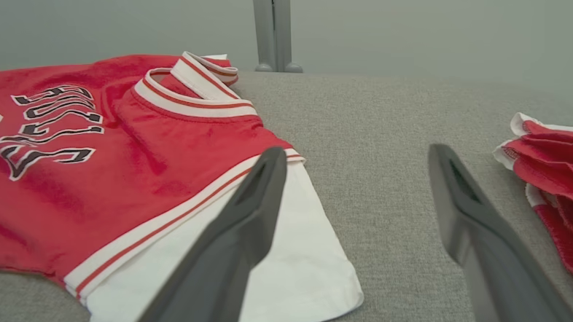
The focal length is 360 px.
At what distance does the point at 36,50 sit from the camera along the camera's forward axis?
2.724 ft

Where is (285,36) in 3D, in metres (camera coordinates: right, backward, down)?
(-0.004, -0.771, -0.272)

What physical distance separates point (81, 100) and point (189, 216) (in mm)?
181

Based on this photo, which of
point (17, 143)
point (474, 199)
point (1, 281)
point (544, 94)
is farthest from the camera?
point (544, 94)

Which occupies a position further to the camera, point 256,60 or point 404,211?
point 256,60

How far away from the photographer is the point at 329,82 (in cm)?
43.9

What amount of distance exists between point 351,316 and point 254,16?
0.677 metres

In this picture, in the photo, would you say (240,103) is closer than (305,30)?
Yes

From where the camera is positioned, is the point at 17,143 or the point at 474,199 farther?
the point at 17,143

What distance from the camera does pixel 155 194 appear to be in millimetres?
266

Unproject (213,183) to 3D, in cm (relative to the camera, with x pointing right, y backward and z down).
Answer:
(-5.1, -26.5, 1.6)

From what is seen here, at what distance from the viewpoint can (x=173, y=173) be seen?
0.271 metres

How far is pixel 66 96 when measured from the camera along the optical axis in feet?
1.150

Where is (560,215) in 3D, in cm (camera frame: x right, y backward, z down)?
(18.6, -22.2, 3.9)

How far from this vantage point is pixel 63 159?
27.3 cm

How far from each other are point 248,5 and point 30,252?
628 millimetres

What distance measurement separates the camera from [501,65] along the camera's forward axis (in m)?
0.750

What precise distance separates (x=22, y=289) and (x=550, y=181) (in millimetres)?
327

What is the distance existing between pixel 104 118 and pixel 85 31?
57.6cm

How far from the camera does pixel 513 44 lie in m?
0.717

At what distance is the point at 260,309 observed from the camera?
205mm

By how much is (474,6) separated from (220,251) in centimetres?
80.4

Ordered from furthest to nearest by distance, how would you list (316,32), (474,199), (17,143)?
(316,32), (17,143), (474,199)
